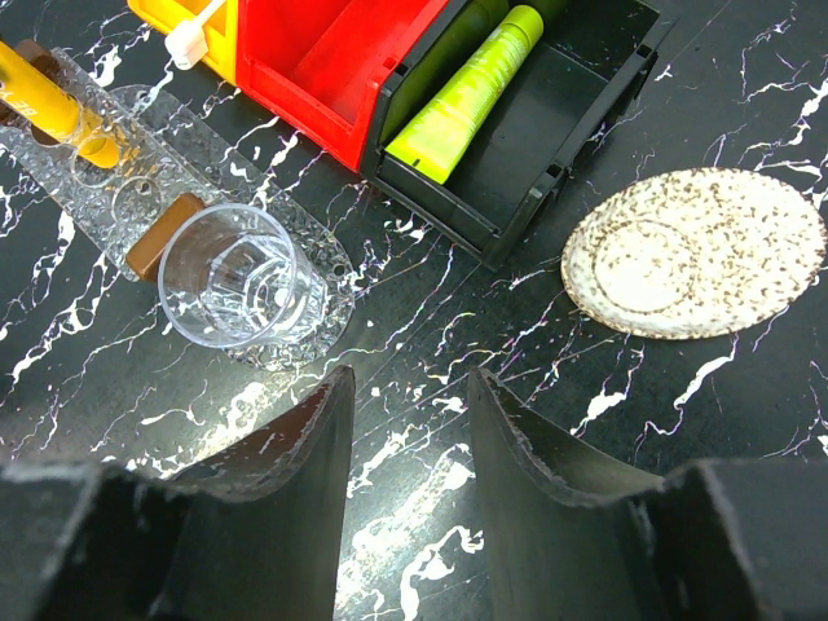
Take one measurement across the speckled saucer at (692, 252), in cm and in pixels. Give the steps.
Physical size ≈ 11.5 cm
Edge pixels: (682, 171), (706, 336)
Size in the image = √((706 - 682)² + (336 - 171)²) = 167 px
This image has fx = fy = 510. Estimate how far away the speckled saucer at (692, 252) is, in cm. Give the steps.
Distance from the camera = focal length · physical size / size in the image = 510 · 11.5 / 167 = 35.1 cm
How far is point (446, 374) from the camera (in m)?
0.355
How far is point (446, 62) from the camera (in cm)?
33.7
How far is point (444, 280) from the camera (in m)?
0.366
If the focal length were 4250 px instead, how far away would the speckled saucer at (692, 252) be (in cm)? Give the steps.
Distance from the camera = focal length · physical size / size in the image = 4250 · 11.5 / 167 = 292.7 cm
